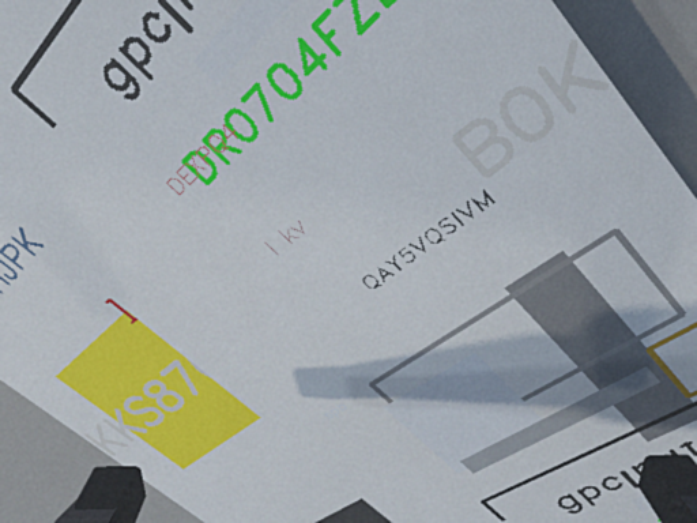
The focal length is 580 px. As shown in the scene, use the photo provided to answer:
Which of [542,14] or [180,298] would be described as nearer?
[542,14]

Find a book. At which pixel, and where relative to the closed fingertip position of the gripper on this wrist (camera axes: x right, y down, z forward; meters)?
[345,258], offset (-0.010, -0.044, 0.003)

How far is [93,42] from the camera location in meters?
0.10

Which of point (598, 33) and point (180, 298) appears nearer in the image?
point (598, 33)

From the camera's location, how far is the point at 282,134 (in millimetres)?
108

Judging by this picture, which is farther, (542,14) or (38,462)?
(38,462)

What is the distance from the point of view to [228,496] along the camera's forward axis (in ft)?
0.54

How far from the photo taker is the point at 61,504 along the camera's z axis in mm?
195

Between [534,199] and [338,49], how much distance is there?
0.147 ft

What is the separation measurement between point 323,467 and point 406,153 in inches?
3.50

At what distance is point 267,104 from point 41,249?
6.3 cm

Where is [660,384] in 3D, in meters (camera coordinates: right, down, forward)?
(0.068, 0.027, 0.127)

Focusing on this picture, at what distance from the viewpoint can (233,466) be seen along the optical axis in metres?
0.16

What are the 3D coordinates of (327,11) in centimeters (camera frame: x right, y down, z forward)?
(-0.3, -4.1, 9.6)

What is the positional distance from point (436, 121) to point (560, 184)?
0.03m

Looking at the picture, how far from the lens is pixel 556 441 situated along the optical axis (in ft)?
0.46

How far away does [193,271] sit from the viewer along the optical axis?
0.13m

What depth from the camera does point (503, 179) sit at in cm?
10.7
